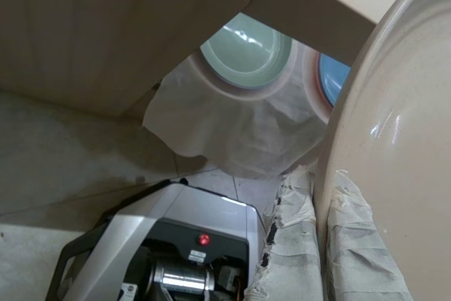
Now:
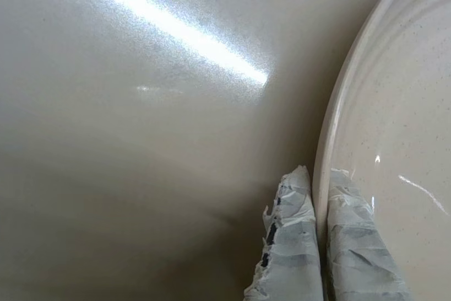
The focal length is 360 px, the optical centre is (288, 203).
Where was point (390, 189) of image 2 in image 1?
out of view
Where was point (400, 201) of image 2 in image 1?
out of view
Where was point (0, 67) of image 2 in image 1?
out of view
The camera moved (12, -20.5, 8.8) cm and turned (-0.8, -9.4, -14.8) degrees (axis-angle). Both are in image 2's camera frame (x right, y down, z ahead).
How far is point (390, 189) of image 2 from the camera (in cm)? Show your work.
In image 1: out of view, so can't triangulate
Estimated depth ≈ 16.9 cm
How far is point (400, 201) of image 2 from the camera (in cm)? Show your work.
In image 1: out of view, so can't triangulate
Estimated depth ≈ 17.3 cm
